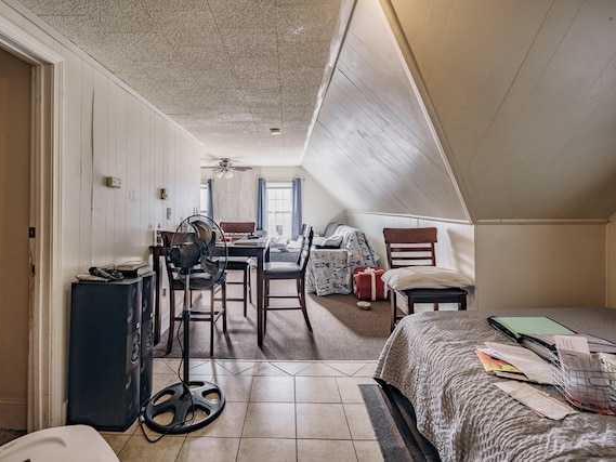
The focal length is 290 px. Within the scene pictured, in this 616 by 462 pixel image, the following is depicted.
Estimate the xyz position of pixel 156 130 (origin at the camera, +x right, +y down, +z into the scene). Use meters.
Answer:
(-1.45, -0.96, 2.75)

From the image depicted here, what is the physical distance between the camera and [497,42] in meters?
1.30

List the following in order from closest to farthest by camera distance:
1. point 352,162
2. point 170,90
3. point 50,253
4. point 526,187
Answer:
point 50,253
point 526,187
point 170,90
point 352,162

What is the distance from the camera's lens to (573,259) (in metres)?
2.16

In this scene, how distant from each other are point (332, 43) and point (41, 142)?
170 centimetres

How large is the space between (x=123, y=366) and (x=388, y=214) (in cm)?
356

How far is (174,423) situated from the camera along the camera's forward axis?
156 cm

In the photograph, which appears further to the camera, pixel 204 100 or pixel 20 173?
pixel 204 100

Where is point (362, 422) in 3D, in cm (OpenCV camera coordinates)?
(30, 105, 159)

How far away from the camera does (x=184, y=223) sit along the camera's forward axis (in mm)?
1743

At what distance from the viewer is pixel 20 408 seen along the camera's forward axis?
5.10 feet

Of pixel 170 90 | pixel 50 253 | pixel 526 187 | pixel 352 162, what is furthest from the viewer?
pixel 352 162

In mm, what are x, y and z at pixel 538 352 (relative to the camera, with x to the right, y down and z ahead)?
(917, 483, 1163)

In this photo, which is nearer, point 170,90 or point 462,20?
point 462,20

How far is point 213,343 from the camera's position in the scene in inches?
97.2

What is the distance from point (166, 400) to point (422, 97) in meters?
2.34

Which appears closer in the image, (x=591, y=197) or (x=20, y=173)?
(x=20, y=173)

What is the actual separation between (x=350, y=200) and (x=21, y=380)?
16.6ft

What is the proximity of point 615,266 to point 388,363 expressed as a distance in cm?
182

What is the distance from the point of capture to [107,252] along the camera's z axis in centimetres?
201

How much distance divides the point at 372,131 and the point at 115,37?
195cm

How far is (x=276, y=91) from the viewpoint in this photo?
7.74ft

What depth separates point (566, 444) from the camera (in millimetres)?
720
